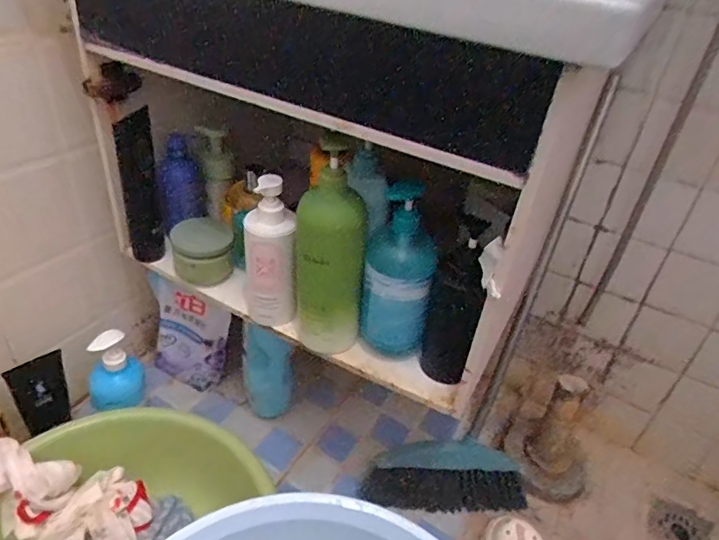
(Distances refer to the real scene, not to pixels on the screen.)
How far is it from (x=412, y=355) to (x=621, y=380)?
57.4 cm

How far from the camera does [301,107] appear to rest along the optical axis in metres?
0.486

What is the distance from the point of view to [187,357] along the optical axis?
965mm

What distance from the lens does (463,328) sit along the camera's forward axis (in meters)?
0.591

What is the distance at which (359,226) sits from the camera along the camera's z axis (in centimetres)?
57.4

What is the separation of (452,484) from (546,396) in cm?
33.1

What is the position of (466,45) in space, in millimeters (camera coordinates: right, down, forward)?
(81, -170, 380)

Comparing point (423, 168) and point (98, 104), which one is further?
point (98, 104)

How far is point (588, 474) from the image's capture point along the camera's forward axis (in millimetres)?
965

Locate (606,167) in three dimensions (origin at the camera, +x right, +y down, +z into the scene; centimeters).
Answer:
(40.4, -16.8, 82.2)

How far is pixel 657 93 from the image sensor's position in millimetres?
703

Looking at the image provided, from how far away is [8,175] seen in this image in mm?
670

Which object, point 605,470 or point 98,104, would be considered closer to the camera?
point 98,104

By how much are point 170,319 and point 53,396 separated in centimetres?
24.0

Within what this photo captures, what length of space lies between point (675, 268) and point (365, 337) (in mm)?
573

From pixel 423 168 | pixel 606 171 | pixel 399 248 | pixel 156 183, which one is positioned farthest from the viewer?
pixel 606 171

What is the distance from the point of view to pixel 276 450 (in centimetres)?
90.8

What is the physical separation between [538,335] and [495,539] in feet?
1.320

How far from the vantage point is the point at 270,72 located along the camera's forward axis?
0.490 m

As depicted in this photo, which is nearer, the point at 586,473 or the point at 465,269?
the point at 465,269

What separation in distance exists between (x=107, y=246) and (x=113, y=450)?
1.086 feet

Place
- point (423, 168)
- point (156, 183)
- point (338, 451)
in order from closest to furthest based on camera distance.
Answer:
point (423, 168) → point (156, 183) → point (338, 451)

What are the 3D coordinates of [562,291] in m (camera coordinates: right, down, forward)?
(0.377, 0.040, 0.935)
